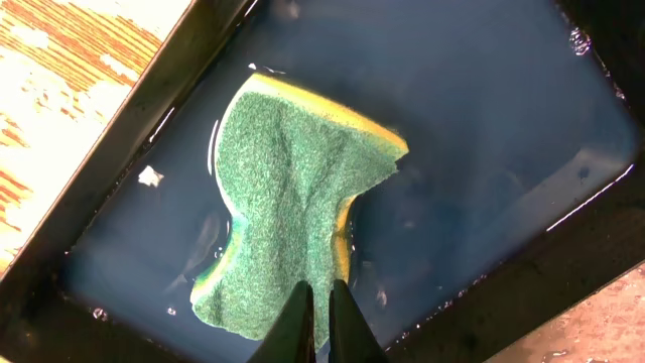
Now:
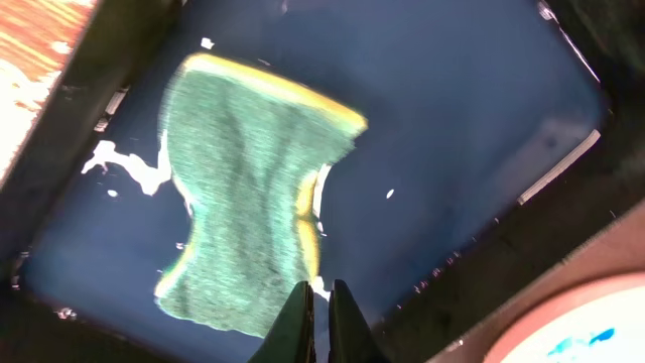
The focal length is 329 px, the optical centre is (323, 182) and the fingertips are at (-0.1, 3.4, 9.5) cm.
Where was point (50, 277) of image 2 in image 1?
[86, 278]
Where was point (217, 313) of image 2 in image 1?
[249, 322]
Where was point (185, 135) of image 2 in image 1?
[237, 152]
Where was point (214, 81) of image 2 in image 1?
[270, 102]
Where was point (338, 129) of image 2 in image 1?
[382, 152]
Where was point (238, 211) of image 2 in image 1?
[280, 225]
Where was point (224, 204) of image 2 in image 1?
[267, 218]
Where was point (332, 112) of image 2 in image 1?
[374, 136]
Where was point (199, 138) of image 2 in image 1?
[250, 155]
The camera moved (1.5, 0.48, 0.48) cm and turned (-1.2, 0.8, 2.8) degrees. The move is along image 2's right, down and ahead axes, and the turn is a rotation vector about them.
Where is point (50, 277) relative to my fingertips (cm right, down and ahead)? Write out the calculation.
In image 1: (86, 278)
Lens distortion: small
Corrected for the turn = (86, 278) rotated by (1.2, -0.8, -2.8) degrees = (85, 283)
Disparity in x = 85 - 50 = 35 px
Pixels from centre = 85 - 323 = -238 px
Depth = (focal length * move right - pixels from centre * move ahead) / disparity = (329 * 1.5 - (-238) * 0.48) / 35 = (493.5 - (-114.24)) / 35 = 607.74 / 35 = 17.4 cm
Right of the camera ~ -14.6 cm
Down from the camera ~ 5.1 cm
From the fingertips = (right, down, depth) - fingertips = (-14.6, 5.1, 17.4) - (-0.1, 3.4, 9.5) = (-14.5, 1.7, 7.9) cm
Between the fingers? no
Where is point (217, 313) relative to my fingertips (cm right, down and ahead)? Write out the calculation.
In image 1: (249, 322)
Lens distortion: small
Corrected for the turn = (249, 322) rotated by (1.2, -0.8, -2.8) degrees = (252, 318)
Disparity in x = 252 - 217 = 35 px
Pixels from centre = 252 - 323 = -71 px
Depth = (focal length * move right - pixels from centre * move ahead) / disparity = (329 * 1.5 - (-71) * 0.48) / 35 = (493.5 - (-34.08)) / 35 = 527.58 / 35 = 15.1 cm
Right of the camera = (x - centre x) * depth / focal length = (217 - 323) * 15.1 / 329 = -4.9 cm
Down from the camera = (y - centre y) * depth / focal length = (313 - 182) * 15.1 / 329 = 6.0 cm
From the fingertips = (right, down, depth) - fingertips = (-4.9, 6.0, 15.1) - (-0.1, 3.4, 9.5) = (-4.8, 2.6, 5.6) cm
Between the fingers? no
